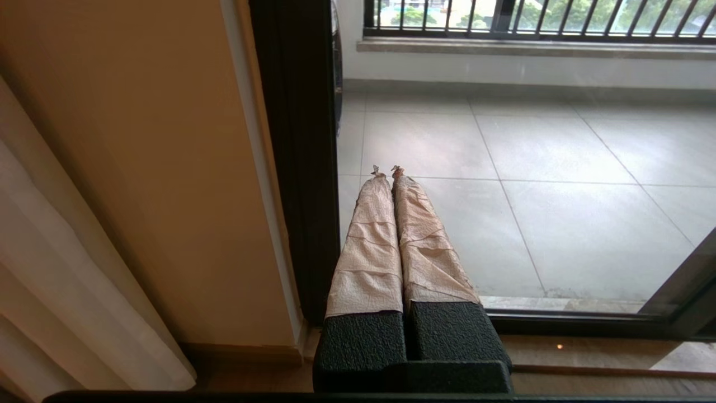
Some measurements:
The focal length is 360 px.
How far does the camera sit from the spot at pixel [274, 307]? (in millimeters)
709 millimeters.
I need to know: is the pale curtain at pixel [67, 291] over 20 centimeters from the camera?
Yep.
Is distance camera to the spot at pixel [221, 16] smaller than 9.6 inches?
Nope.
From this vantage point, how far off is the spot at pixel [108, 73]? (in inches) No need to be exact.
15 inches.
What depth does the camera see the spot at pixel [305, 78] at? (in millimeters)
505 millimeters.
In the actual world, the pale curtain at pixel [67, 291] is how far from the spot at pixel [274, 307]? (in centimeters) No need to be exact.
36 centimeters.
